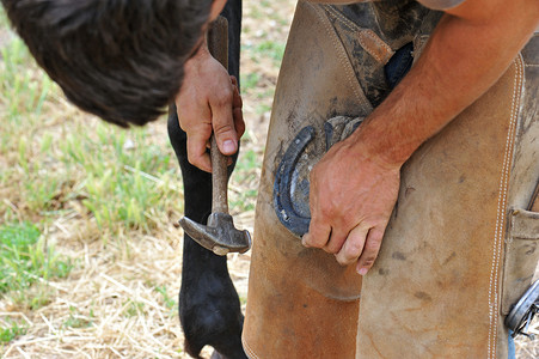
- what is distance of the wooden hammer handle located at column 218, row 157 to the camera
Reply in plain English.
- The depth of the wooden hammer handle located at column 218, row 157 is 4.8 feet.
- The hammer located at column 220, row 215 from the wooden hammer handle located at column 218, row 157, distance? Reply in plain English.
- As the crow flies, the hammer located at column 220, row 215 to the wooden hammer handle located at column 218, row 157 is 0.3 feet.
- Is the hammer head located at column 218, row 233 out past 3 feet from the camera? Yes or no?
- yes
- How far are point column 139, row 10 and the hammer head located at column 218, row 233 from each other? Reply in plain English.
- In the real scene, point column 139, row 10 and the hammer head located at column 218, row 233 are separated by 1.2 feet, point to point.
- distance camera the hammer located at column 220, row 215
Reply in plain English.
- The distance between the camera and the hammer located at column 220, row 215 comes out to 4.6 feet.
